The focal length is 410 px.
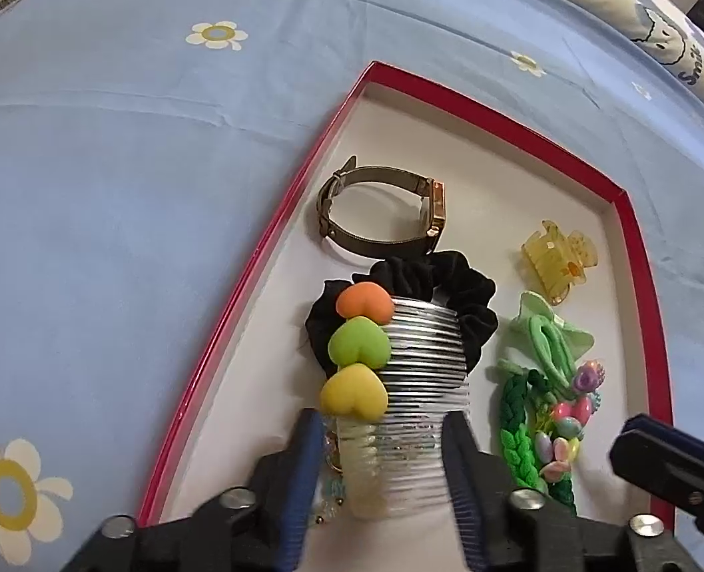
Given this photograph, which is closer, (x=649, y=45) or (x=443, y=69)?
(x=443, y=69)

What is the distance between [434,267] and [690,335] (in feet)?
0.81

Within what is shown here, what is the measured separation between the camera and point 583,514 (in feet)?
0.48

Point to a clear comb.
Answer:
[421,413]

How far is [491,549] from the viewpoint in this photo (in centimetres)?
5.9

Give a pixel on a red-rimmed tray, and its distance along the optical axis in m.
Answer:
[634, 240], 0.236 m

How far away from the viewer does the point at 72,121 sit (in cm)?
18.4

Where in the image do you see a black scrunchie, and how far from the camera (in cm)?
(467,293), 17.3 cm

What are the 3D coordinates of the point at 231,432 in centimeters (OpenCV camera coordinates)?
(-4.3, 5.0, 13.2)

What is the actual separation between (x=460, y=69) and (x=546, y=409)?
0.961ft

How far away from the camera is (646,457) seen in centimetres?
11.2

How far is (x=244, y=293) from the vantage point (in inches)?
5.59

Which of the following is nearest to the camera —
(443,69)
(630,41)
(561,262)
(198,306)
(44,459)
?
(44,459)

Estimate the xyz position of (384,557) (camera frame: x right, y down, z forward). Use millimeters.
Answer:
(10, 95, 122)

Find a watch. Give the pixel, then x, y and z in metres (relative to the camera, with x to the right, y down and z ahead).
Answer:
(394, 213), at (0.022, -0.038, 0.209)

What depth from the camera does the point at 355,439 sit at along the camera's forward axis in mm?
127

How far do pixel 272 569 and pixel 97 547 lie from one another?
0.120 feet

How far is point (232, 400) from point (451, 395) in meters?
0.08

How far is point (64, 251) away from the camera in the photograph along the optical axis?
0.15m

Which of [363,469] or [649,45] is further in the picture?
[649,45]

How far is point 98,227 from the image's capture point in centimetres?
15.8
